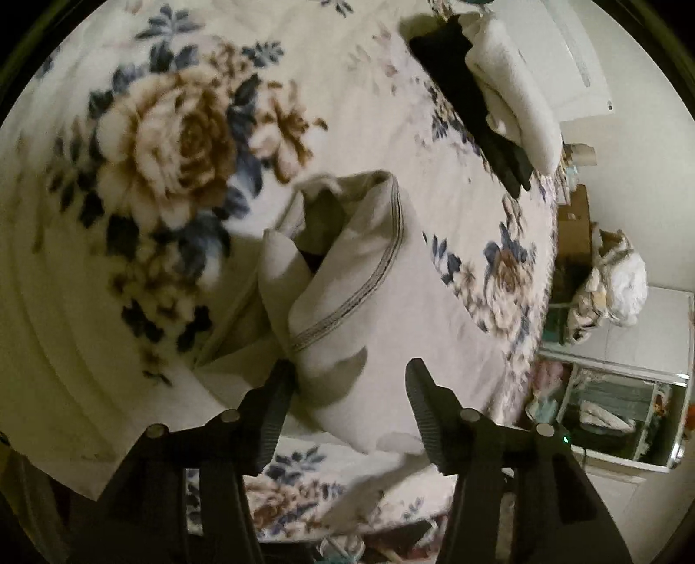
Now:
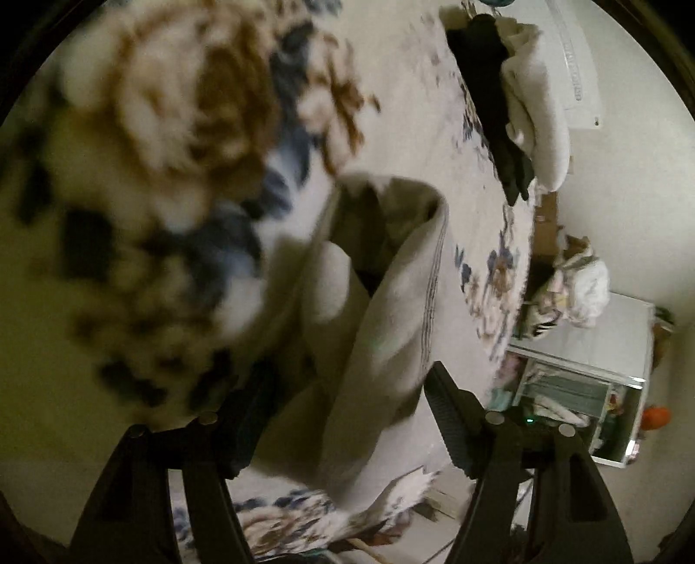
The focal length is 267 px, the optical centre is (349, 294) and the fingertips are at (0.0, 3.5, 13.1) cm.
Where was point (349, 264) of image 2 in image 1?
[292, 246]
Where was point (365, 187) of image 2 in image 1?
[322, 189]
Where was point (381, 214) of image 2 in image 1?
[342, 209]
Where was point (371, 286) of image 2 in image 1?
[314, 264]
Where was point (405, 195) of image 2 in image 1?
[352, 186]
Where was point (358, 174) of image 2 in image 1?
[308, 181]
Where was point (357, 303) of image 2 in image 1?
[301, 279]
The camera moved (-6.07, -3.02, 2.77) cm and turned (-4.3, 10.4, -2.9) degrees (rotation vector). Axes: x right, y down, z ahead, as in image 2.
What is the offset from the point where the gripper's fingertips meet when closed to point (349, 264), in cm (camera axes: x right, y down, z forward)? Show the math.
Match in image 1: (292, 246)
Lens distortion: small
Corrected for the turn = (292, 246) rotated by (4.3, -10.4, 2.9) degrees = (240, 217)
Shift in x = 240 - 349 = -109 px
Pixels from centre = 240 - 349 = -109 px
Depth = (focal length · move right - pixels from centre · move ahead) / shift = (267 · (-6.07) - (-109) · 2.77) / (-109) = (-1620.69 - (-301.93)) / (-109) = -1318.76 / (-109) = 12.1 cm
Right of the camera = (x - centre x) · depth / focal length = (349 - 349) · 12.1 / 267 = 0.0 cm
Down from the camera = (y - centre y) · depth / focal length = (264 - 294) · 12.1 / 267 = -1.4 cm
Offset = (right, down, depth) - fingertips = (0.0, -1.4, 12.1) - (0.0, 3.5, 13.1) = (0.0, -4.9, -1.0) cm
Between the fingers? no
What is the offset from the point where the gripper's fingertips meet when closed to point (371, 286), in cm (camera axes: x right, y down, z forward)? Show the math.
Match in image 1: (314, 264)
Lens distortion: small
Corrected for the turn = (314, 264) rotated by (4.3, -10.4, 2.9) degrees = (264, 239)
Shift in x = 264 - 371 = -107 px
Pixels from centre = 264 - 349 = -85 px
Depth = (focal length · move right - pixels from centre · move ahead) / shift = (267 · (-6.07) - (-85) · 2.77) / (-107) = (-1620.69 - (-235.45)) / (-107) = -1385.24 / (-107) = 12.9 cm
Right of the camera = (x - centre x) · depth / focal length = (371 - 349) · 12.9 / 267 = 1.1 cm
Down from the camera = (y - centre y) · depth / focal length = (286 - 294) · 12.9 / 267 = -0.4 cm
Offset = (right, down, depth) - fingertips = (1.1, -0.4, 12.9) - (0.0, 3.5, 13.1) = (1.1, -3.9, -0.2) cm
Between the fingers? no
